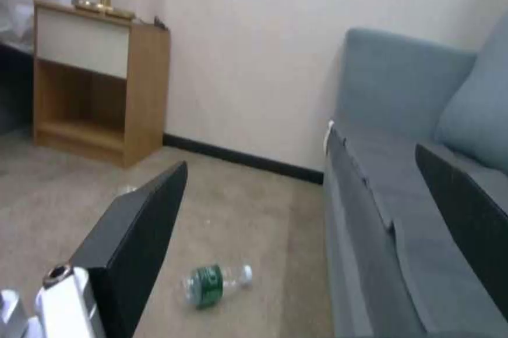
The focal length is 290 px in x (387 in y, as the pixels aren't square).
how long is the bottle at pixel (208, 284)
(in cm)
16.7 cm

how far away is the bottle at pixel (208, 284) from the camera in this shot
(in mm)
635 mm

